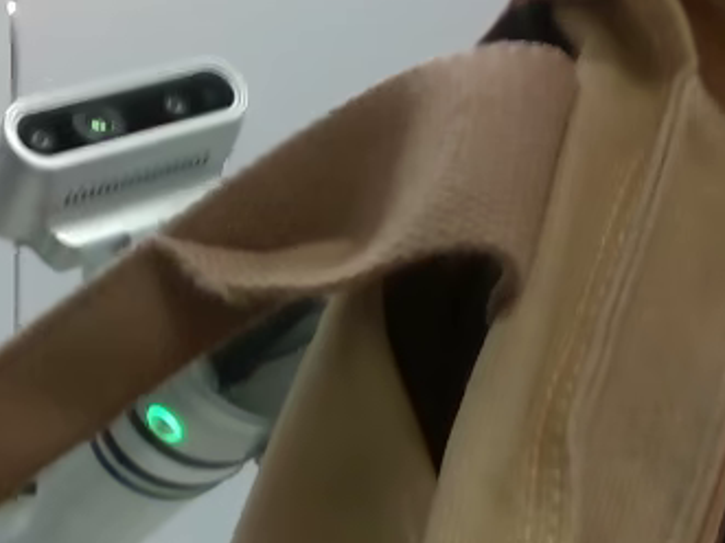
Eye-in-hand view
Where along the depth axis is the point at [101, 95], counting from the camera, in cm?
41.4

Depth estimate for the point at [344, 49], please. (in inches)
36.8

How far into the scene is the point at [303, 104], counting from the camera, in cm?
92.4

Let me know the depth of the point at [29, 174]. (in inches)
15.5

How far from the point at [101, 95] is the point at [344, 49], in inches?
21.0

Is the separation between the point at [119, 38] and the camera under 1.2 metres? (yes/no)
yes

